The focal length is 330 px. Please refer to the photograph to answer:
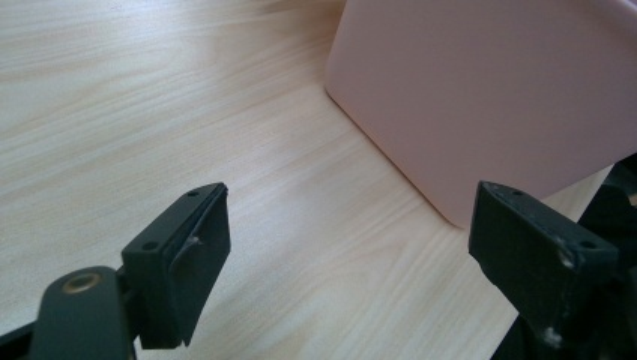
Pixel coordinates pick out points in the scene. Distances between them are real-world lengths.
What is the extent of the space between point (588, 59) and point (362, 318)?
15.5cm

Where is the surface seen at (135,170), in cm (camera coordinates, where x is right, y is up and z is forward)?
(-10.1, 0.6, 17.9)

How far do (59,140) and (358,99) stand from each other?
0.178 meters

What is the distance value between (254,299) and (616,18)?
18.7 cm

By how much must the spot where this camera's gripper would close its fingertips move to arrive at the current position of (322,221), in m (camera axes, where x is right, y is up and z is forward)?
(-0.007, -0.017, 0.084)

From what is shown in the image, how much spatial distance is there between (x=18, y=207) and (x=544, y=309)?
0.211 meters

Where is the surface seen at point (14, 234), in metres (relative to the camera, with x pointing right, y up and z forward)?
(-0.140, -0.025, 0.149)

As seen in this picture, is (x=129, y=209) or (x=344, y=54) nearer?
(x=129, y=209)

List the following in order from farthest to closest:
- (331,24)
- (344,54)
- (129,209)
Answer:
(331,24) > (344,54) > (129,209)

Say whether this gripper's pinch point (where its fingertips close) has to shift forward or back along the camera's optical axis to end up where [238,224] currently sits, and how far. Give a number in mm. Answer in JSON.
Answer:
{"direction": "forward", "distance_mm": 68}

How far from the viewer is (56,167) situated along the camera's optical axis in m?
0.168

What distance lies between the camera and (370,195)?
0.710 ft

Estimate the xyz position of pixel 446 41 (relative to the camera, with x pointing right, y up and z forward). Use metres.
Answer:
(0.064, 0.069, 0.161)

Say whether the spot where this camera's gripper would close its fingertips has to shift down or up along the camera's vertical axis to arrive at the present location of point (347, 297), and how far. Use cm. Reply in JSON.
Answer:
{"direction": "down", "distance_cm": 5.8}

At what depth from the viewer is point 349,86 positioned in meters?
0.224

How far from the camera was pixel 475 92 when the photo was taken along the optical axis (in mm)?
163

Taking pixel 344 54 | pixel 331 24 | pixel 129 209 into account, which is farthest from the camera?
pixel 331 24

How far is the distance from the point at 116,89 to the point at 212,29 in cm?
8.7

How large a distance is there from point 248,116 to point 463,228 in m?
0.166

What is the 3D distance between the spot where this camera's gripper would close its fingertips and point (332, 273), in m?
0.084

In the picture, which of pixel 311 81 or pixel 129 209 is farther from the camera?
pixel 311 81

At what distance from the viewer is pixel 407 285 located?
194 mm

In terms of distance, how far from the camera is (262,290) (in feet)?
0.554

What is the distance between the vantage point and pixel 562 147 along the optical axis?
146 millimetres

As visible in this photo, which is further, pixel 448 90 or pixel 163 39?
pixel 163 39

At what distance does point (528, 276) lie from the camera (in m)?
0.076

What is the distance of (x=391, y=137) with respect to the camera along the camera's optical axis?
0.722ft
